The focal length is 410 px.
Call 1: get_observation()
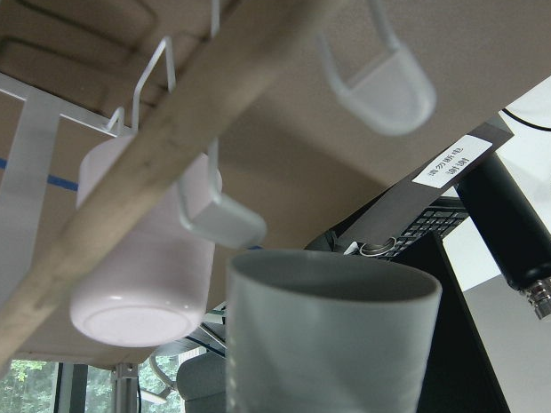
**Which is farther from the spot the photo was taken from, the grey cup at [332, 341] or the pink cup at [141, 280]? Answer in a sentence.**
Of the grey cup at [332, 341] and the pink cup at [141, 280], the one with the larger depth is the pink cup.

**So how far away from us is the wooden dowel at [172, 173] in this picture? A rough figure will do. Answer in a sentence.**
The z-distance from the camera to the wooden dowel at [172, 173] is 9 cm.

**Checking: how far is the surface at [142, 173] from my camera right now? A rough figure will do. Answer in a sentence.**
From the viewpoint of this photo, the surface at [142, 173] is 9 cm away.

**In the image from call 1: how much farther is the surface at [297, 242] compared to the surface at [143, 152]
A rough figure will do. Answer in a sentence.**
Along the optical axis, the surface at [297, 242] is offset behind the surface at [143, 152] by 38 cm.

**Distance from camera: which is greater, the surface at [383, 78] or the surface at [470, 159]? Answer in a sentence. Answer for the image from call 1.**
Of the surface at [383, 78] and the surface at [470, 159], the more distant from the viewpoint is the surface at [470, 159].

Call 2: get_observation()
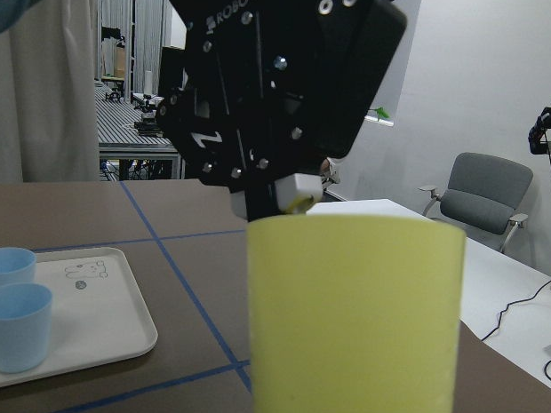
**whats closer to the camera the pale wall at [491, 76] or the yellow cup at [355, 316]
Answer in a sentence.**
Of the pale wall at [491, 76] and the yellow cup at [355, 316], the one in front from the camera's view is the yellow cup.

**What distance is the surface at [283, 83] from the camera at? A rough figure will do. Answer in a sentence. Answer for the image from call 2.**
Along the camera's viewing axis, the surface at [283, 83] is 18 cm out.

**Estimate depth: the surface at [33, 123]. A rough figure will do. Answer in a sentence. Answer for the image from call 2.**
The z-distance from the camera to the surface at [33, 123] is 153 cm.

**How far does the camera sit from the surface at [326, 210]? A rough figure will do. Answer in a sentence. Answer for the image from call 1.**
The scene depth at the surface at [326, 210] is 43 cm.

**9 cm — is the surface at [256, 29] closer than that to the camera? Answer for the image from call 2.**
no

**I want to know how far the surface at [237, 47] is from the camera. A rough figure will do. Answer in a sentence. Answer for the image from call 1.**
The scene depth at the surface at [237, 47] is 7 cm.

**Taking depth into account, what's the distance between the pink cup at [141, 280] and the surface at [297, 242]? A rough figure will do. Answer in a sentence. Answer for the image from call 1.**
The pink cup at [141, 280] and the surface at [297, 242] are 31 cm apart.

